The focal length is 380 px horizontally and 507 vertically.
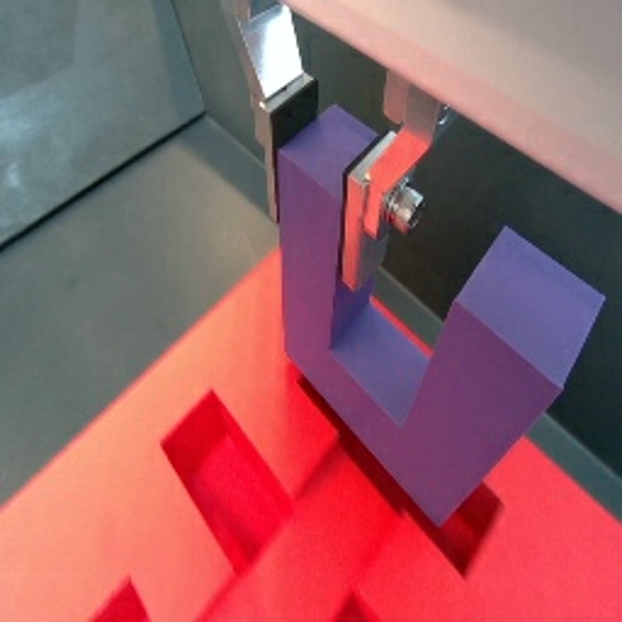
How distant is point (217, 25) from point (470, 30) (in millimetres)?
356

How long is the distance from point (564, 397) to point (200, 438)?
228 millimetres

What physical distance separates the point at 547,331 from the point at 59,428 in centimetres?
28.3

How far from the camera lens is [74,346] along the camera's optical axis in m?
0.28

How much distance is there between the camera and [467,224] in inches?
9.97

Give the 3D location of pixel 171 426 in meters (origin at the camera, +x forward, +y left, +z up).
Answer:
(0.196, 0.069, -0.045)

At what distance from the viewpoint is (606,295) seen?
0.687ft

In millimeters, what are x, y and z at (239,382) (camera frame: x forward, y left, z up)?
(207, 35, -30)

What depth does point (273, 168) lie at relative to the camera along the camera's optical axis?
0.14m

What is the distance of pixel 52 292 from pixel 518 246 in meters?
0.34

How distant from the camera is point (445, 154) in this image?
0.815 ft

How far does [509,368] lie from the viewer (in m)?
0.10

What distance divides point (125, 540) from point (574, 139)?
0.19 meters

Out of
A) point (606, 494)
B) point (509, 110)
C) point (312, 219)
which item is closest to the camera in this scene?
point (509, 110)

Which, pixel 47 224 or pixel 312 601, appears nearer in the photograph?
pixel 312 601

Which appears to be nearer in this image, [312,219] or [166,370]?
[312,219]

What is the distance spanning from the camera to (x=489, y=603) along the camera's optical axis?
0.16 m

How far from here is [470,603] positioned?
0.515 ft

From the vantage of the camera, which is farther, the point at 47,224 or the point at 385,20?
the point at 47,224

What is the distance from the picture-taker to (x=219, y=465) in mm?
231

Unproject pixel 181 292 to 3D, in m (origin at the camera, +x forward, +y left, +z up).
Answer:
(0.306, 0.099, 0.011)

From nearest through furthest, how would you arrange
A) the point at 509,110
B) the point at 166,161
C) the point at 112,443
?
the point at 509,110 → the point at 112,443 → the point at 166,161

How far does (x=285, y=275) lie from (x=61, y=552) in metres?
0.14
